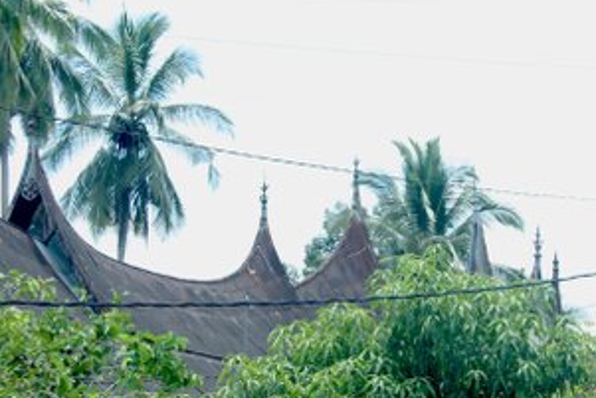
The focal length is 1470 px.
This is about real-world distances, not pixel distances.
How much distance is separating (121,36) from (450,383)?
2815 cm

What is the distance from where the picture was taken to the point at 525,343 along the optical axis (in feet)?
50.1

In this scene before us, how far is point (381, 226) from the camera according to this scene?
45.4 metres

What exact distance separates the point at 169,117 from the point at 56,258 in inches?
743

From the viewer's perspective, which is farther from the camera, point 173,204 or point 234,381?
point 173,204

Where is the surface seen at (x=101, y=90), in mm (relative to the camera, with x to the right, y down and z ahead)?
(-5448, -3025, 41329)

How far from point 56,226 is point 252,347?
15.7 ft

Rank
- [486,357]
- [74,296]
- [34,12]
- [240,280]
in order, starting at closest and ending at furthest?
[486,357] < [74,296] < [240,280] < [34,12]

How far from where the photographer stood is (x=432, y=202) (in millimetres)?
43592

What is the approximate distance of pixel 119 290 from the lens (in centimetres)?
2354

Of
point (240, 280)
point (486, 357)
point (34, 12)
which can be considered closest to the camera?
point (486, 357)

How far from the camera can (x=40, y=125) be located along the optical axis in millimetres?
37484

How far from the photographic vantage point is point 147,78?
42177 millimetres

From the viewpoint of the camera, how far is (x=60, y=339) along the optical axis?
13.5 meters

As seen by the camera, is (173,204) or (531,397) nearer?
(531,397)

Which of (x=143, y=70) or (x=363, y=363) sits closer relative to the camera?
(x=363, y=363)

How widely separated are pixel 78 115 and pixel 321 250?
19591mm

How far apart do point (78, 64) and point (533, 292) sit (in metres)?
25.2

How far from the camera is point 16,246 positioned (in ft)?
72.6

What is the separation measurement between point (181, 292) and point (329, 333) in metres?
10.3

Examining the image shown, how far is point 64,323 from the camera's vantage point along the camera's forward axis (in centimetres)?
1376

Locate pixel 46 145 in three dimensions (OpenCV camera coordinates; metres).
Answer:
(-6.92, -1.47, 40.90)

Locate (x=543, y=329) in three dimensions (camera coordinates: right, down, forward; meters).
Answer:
(2.63, 1.40, 15.66)
